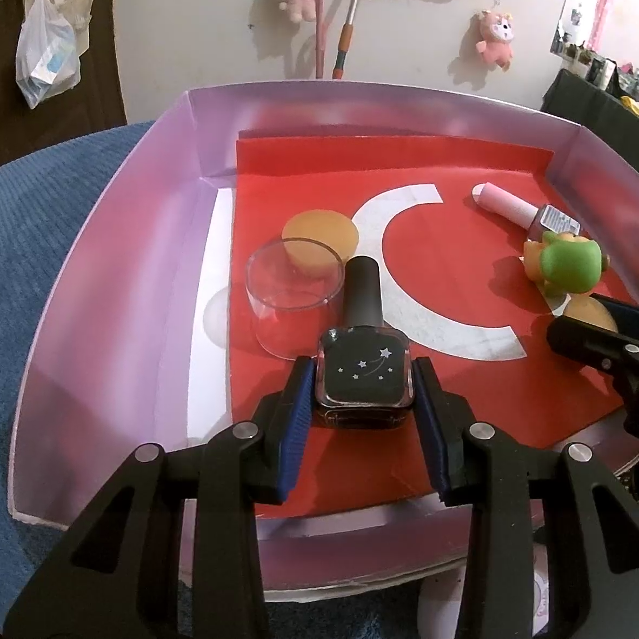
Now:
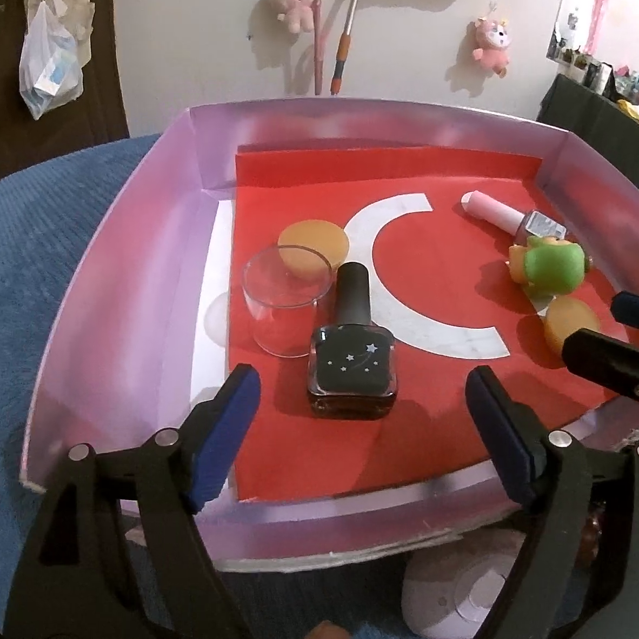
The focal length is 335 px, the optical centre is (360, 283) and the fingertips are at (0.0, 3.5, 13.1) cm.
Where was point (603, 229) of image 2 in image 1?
[614, 226]
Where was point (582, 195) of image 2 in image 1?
[593, 190]
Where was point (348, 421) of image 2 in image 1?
[358, 431]
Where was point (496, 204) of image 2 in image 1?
[508, 196]
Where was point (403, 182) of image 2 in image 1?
[412, 173]
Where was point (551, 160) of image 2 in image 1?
[562, 154]
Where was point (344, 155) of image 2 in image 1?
[350, 142]
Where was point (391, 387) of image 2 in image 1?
[407, 396]
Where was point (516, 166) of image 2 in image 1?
[527, 159]
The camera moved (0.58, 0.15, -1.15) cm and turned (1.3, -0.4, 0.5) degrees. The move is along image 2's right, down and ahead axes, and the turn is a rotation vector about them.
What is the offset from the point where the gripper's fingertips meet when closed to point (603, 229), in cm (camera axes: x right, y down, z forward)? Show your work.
Same point in image 1: (614, 226)
Lens distortion: too large to triangulate
Depth by eye ≈ 21.7 cm
Right of the camera ≈ 19.6 cm
Down from the camera ≈ -4.4 cm
Offset = (right, down, depth) - fingertips = (19.6, -4.4, 21.7) - (0.0, 3.5, 13.1) = (19.6, -7.9, 8.6) cm
Would closing now pinch that exact spot? no
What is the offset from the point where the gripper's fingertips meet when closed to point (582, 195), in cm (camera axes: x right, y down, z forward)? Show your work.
Same point in image 1: (593, 190)
Lens distortion: too large to triangulate
Depth by eye ≈ 23.5 cm
Right of the camera ≈ 19.1 cm
Down from the camera ≈ -7.6 cm
Offset = (right, down, depth) - fingertips = (19.1, -7.6, 23.5) - (0.0, 3.5, 13.1) = (19.1, -11.1, 10.4) cm
Would closing now pinch that exact spot? no
